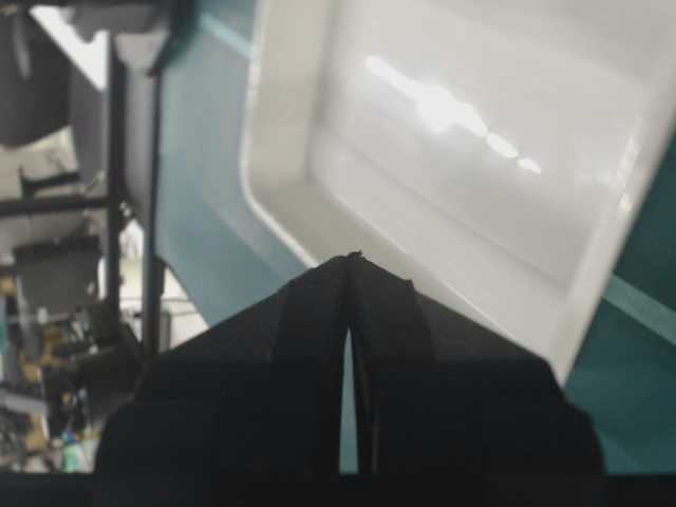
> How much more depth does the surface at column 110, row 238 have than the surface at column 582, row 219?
615 mm.
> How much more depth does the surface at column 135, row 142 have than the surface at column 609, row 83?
517 mm.
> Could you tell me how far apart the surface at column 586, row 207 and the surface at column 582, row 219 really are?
5 mm.
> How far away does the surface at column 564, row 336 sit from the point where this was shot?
265 mm.
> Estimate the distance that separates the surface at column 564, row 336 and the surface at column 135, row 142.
626 mm.
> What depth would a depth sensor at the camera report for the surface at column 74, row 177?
2039 mm.
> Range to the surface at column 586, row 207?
279 mm.
